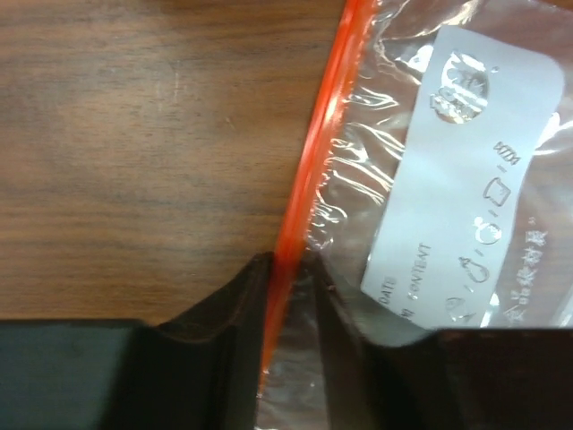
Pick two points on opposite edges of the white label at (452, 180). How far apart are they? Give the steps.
Actual size: about 5.0 cm
Endpoints: (401, 163), (516, 202)
Size in the image = sqrt((516 - 401)^2 + (202 - 163)^2) = 121 px
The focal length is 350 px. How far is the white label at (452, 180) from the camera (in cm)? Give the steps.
Distance from the camera = focal length * actual size / size in the image = 350 * 5.0 / 121 = 14.5 cm
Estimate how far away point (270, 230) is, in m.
0.150
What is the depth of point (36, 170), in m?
0.147
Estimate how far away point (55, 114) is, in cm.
14.3
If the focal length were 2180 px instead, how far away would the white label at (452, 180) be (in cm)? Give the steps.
Distance from the camera = focal length * actual size / size in the image = 2180 * 5.0 / 121 = 90.1 cm
